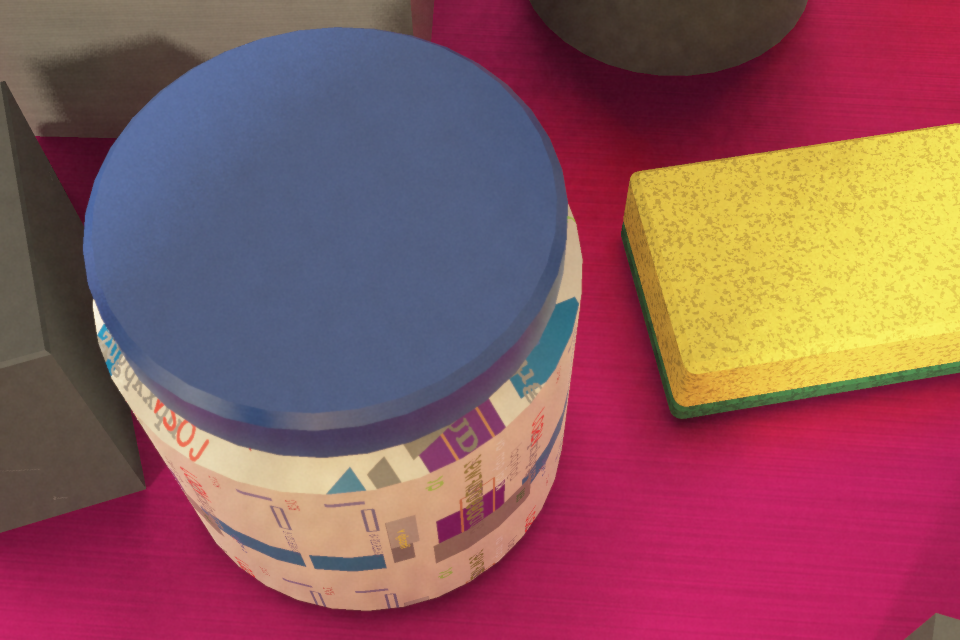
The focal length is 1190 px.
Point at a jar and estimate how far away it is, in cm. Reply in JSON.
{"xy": [343, 308], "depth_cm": 19.1}
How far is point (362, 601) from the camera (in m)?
0.252
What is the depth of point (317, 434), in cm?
18.4
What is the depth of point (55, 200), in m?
0.269
